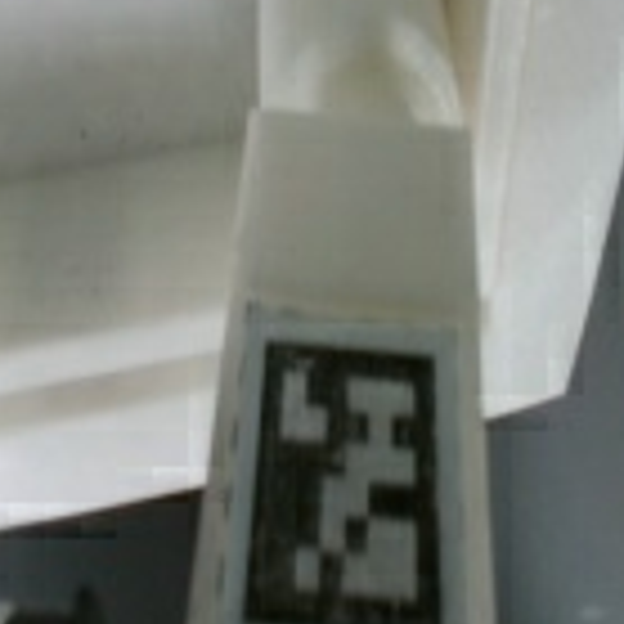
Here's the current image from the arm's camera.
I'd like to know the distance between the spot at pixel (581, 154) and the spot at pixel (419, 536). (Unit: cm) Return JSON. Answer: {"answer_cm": 6}
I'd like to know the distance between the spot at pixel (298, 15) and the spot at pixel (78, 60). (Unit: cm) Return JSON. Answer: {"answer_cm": 5}
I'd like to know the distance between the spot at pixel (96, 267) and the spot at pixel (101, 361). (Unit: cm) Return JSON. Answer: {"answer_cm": 1}
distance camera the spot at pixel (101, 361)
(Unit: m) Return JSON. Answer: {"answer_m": 0.14}
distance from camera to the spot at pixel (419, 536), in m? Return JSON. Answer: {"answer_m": 0.08}
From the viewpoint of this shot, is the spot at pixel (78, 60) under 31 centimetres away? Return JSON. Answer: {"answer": true}
